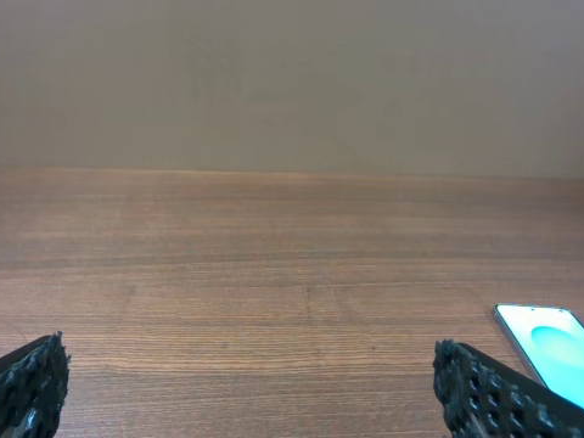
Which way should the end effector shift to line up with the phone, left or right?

Right

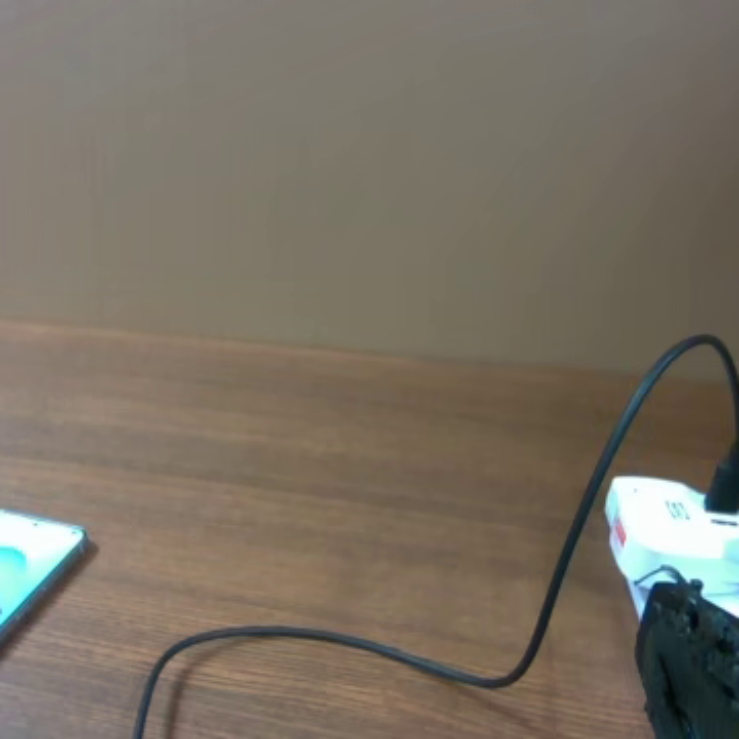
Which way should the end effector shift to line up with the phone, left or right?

Left

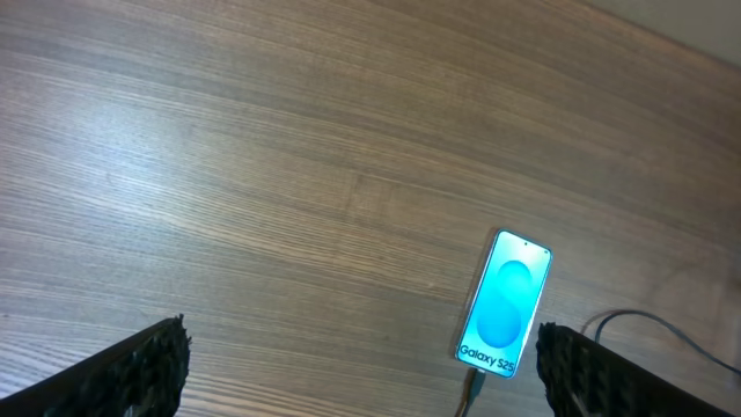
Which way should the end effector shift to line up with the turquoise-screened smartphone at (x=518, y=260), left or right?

Right

